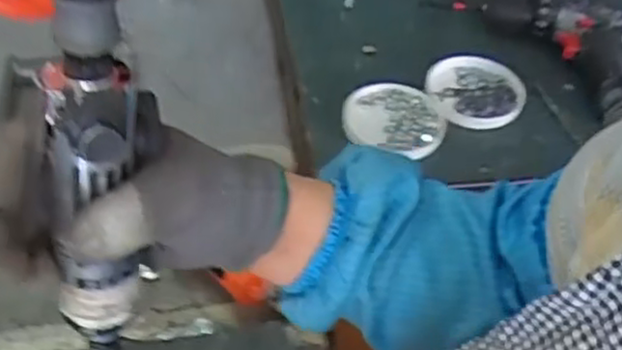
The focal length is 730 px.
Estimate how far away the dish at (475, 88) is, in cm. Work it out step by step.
Edge pixels: (424, 90), (526, 90)
Real size: about 11.3 cm
Size in pixels = 526 - 424 = 102 px
Distance = focal length * real size / size in pixels = 730 * 11.3 / 102 = 80.9 cm
